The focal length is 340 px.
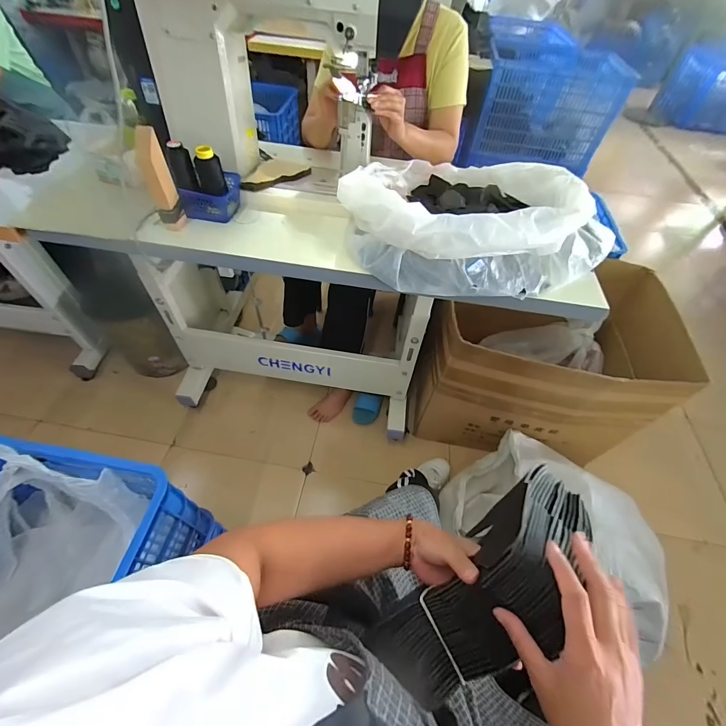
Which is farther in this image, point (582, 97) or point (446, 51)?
point (582, 97)

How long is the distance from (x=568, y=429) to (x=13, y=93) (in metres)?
2.004

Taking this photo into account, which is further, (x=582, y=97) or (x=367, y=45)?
(x=582, y=97)

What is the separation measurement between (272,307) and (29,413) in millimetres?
936

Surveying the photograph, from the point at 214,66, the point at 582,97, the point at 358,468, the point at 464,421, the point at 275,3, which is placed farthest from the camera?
the point at 582,97

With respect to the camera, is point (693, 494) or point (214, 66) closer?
point (214, 66)

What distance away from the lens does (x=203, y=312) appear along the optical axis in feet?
4.300

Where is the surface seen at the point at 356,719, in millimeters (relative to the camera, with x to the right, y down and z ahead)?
(-4, 208, 202)

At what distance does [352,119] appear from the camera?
2.533ft

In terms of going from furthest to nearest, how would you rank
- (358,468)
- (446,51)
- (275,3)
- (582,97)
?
1. (582,97)
2. (358,468)
3. (446,51)
4. (275,3)

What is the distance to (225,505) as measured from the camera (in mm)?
1132

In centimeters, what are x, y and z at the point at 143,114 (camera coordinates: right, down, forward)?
(-49.9, -56.6, 78.5)

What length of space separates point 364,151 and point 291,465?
994mm

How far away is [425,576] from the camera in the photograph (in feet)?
1.393

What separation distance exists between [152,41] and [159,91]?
0.080m

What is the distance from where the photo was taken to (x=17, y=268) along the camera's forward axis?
1.074 m

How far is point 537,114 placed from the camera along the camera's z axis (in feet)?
5.936

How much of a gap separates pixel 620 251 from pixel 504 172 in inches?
20.02

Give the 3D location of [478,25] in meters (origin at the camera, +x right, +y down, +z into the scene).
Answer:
(0.655, -1.919, 1.959)

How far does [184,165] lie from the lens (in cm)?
72.3

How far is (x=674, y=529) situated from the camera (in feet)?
4.110

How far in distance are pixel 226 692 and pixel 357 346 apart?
1.099m

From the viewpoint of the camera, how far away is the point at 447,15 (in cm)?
87.0
